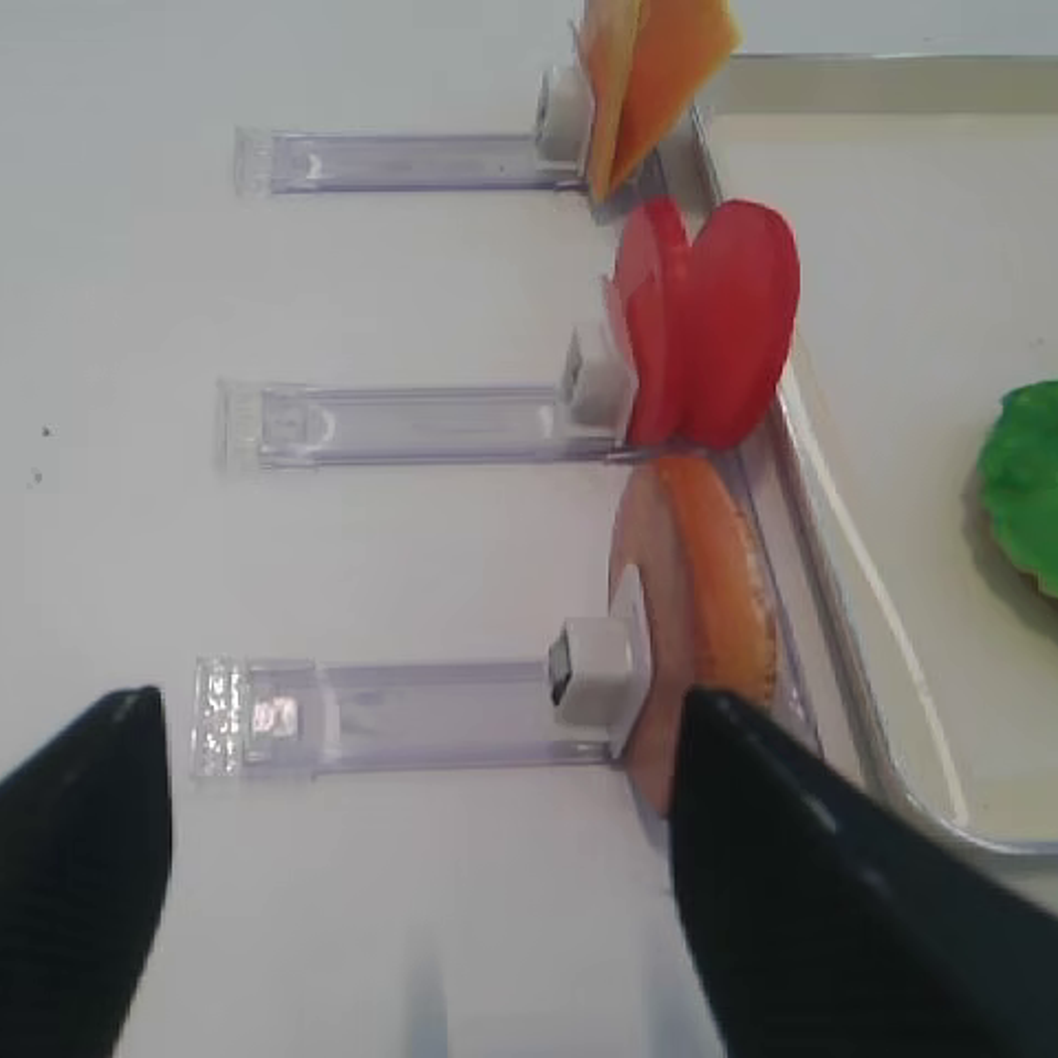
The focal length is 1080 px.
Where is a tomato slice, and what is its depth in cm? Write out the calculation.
Location: (743, 276)
Edge pixels: (735, 443), (747, 203)
Size in pixels = sqrt((747 - 735)^2 + (443 - 203)^2) = 240 px
Physical size: about 7.7 cm
Distance = focal length * physical size / size in pixels = 1080 * 7.7 / 240 = 34.6 cm
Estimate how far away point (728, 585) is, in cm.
24.7
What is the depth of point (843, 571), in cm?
36.3
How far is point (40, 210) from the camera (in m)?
0.46
